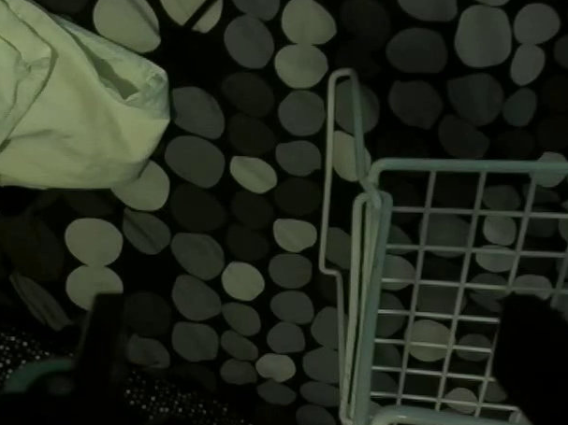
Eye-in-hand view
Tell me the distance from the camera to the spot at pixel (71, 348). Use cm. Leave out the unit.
68.7
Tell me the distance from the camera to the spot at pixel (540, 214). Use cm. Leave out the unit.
58.3
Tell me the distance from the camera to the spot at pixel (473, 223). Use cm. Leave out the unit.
59.1
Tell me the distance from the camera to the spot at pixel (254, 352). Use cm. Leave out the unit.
70.8
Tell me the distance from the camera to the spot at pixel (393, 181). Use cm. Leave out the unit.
59.3
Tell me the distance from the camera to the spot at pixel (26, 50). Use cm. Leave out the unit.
51.6
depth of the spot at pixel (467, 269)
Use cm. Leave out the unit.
62.3
